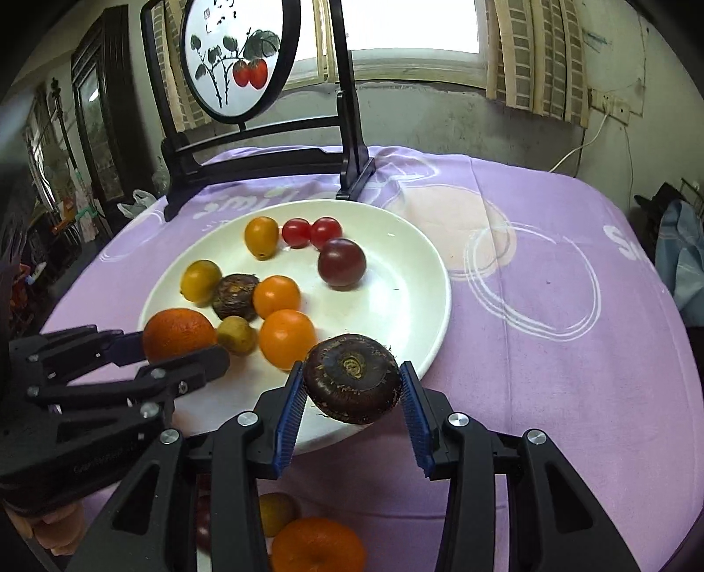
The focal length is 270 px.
**Question:** Estimate, in the real 3D scene, the distance from pixel (161, 166) to pixel (388, 199). No need to be exact. Write numbers in words.
**Answer:** one hundred fifty-three centimetres

**Question:** How much distance lies between pixel (286, 151) and pixel (473, 328), point to point? No need to be exact. Write numbers in words.
**Answer:** thirty-four centimetres

**Question:** Depth of pixel (286, 151) from the viewer? No need to be exact. Write numbers in words.
**Answer:** thirty-five centimetres

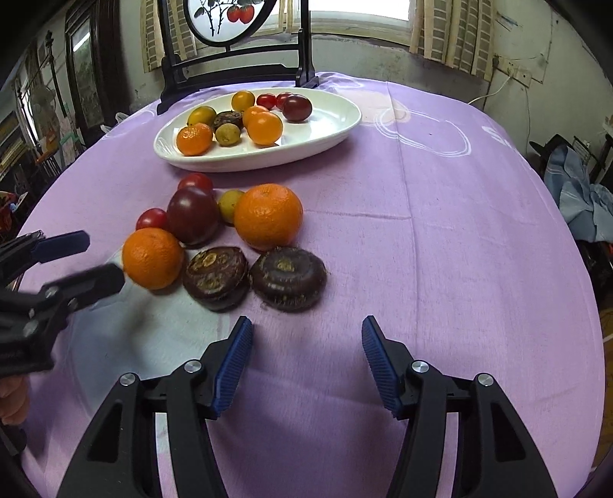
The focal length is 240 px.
**Question:** Estimate, in the real 3D scene, the distance from pixel (440, 382) to pixel (423, 86). No need to be exact. Write numbers in words.
**Answer:** one hundred thirteen centimetres

**Question:** How much distance lies between pixel (215, 150) and pixel (228, 321), point to point? No need to be exact. Write numbers in words.
**Answer:** twenty centimetres

**Question:** Depth of pixel (423, 86) from the viewer? No need to be exact. Write numbers in words.
**Answer:** seventy-three centimetres

